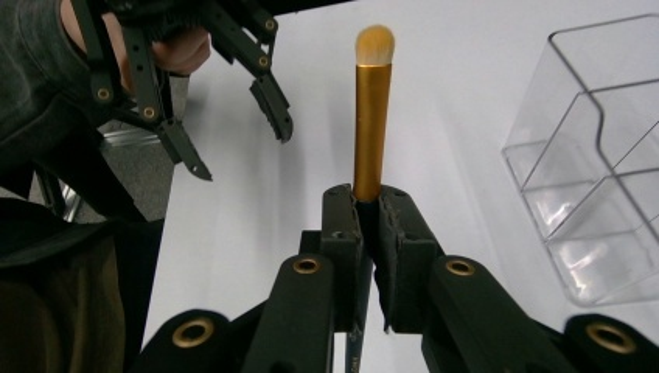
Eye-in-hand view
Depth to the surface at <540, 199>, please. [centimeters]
about 22.4 centimeters
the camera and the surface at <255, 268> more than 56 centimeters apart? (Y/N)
N
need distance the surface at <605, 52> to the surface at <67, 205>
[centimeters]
about 149.0 centimeters
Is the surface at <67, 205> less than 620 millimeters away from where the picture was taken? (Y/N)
N
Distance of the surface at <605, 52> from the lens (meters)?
about 0.195 meters
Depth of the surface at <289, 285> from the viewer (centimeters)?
about 6.0 centimeters
